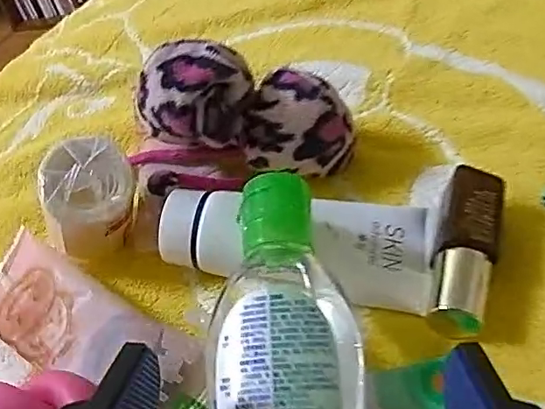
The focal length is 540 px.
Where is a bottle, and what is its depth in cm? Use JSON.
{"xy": [283, 344], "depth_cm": 13.3}
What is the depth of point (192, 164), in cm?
21.5
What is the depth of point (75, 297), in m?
0.181
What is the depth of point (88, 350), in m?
0.168
